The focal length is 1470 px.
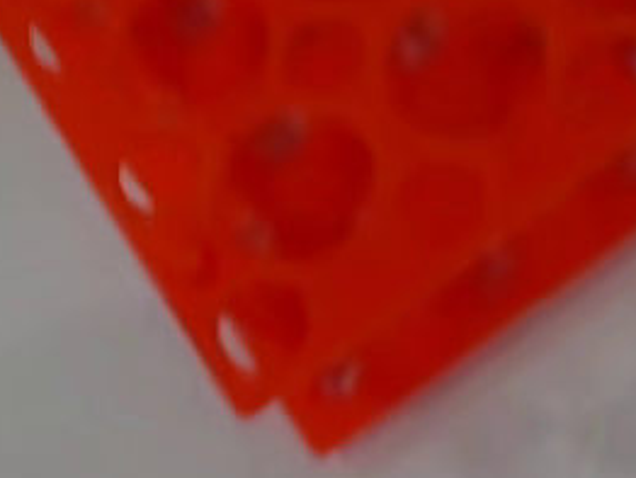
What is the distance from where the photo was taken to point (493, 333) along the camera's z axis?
0.890ft

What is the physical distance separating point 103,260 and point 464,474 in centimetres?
8.8

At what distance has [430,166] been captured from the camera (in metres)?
0.241

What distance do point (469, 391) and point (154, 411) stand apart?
2.48 inches

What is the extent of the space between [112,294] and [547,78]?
112 mm

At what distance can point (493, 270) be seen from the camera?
27.3 centimetres

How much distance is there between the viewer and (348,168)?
10.08 inches

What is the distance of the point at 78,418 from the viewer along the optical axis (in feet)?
0.987

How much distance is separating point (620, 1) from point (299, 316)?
78mm

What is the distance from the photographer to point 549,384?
278 millimetres

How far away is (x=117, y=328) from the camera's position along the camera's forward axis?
0.304 metres

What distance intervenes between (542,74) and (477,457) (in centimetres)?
7.4

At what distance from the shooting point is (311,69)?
0.254m

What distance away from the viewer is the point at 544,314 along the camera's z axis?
28.1 cm

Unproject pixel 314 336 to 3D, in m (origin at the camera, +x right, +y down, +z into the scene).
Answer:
(-0.001, 0.015, 0.238)

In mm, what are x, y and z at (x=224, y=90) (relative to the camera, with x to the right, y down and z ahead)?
(-17, -27, 265)

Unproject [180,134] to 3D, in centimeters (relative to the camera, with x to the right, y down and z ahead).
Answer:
(-2.4, -1.8, 25.6)

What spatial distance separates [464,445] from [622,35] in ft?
0.282
